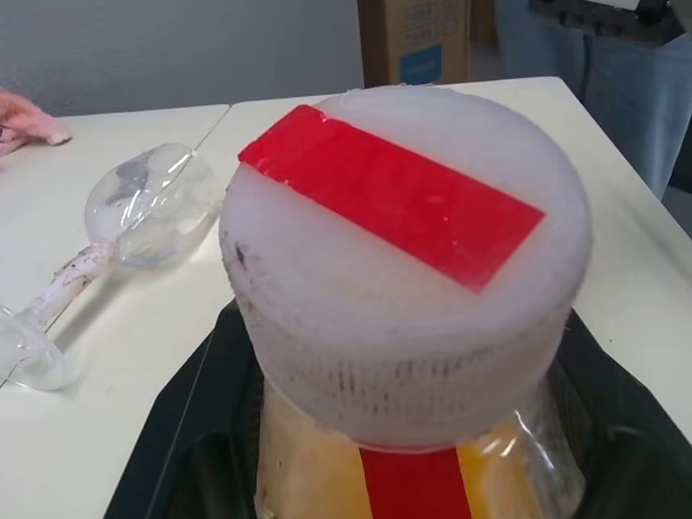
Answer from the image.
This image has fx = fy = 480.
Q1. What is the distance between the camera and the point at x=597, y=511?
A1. Depth: 2.5 inches.

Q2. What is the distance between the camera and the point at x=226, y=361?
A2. Depth: 2.7 inches.

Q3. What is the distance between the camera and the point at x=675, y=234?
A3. Depth: 11.5 inches.

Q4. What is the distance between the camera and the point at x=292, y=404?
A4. Depth: 2.6 inches.

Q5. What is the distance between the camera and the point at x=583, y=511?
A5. Depth: 2.5 inches.

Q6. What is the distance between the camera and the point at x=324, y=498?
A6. Depth: 2.5 inches.

